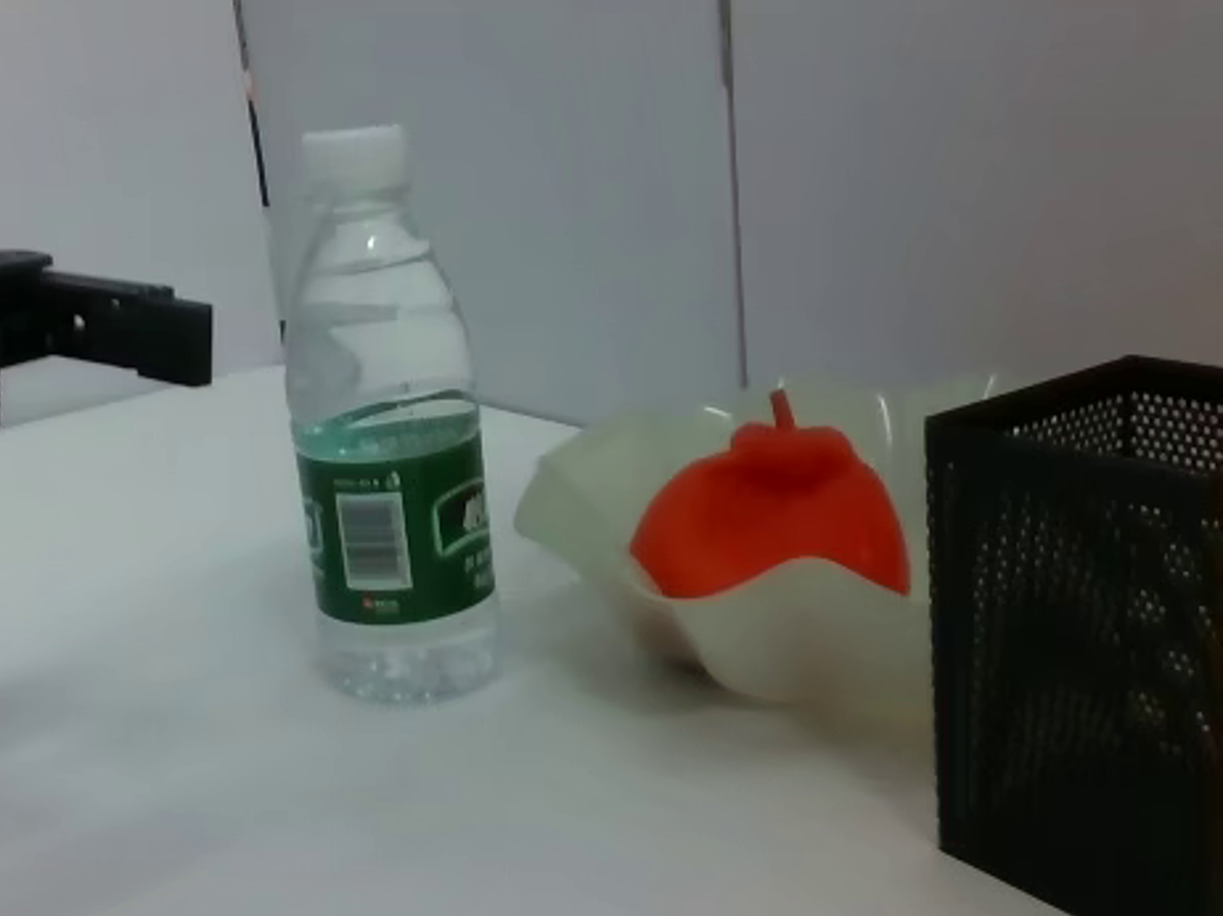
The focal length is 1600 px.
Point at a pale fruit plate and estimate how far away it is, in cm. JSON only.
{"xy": [808, 636], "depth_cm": 43.9}
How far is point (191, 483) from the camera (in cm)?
78.7
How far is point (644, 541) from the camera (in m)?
0.49
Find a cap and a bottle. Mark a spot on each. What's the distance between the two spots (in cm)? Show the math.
Cap: pixel (350, 162), depth ≈ 46.7 cm
Bottle: pixel (385, 411), depth ≈ 47.8 cm
Difference across the image ≈ 7.3 cm
Depth difference = 47.8 - 46.7 = 1.1 cm
Straight-line distance = sqrt(difference across the image^2 + depth difference^2) = sqrt(7.3^2 + 1.1^2) = 7.4 cm
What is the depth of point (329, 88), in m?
0.90
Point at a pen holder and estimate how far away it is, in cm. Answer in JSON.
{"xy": [1073, 485], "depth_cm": 32.9}
